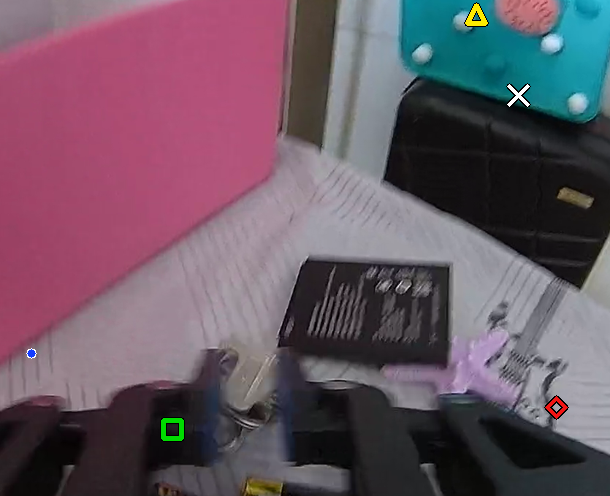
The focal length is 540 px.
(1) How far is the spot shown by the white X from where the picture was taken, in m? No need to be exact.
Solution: Roughly 0.68 m.
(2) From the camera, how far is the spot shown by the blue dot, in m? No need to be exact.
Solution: That's 0.19 m.
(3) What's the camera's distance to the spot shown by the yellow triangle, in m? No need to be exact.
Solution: Somewhere near 0.65 m.
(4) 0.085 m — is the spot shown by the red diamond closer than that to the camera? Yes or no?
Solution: No.
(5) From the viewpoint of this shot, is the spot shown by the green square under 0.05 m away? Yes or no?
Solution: No.
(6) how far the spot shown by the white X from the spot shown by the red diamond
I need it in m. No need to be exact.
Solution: Just about 0.59 m.
